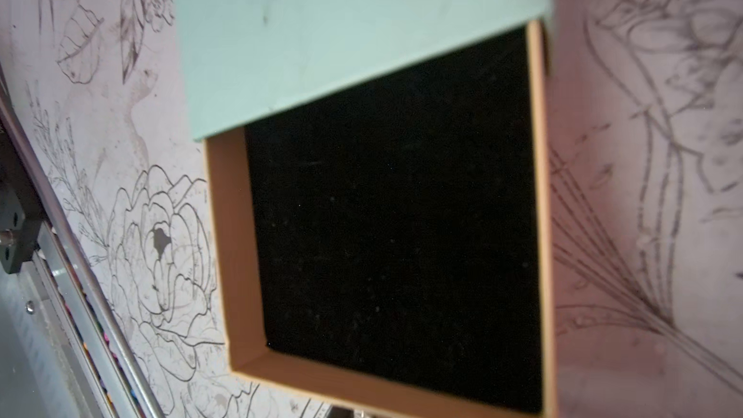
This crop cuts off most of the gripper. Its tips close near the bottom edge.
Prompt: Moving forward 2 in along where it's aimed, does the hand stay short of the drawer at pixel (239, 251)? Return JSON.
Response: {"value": false}

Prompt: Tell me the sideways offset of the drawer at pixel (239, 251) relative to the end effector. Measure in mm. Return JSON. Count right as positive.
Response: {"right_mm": -45}

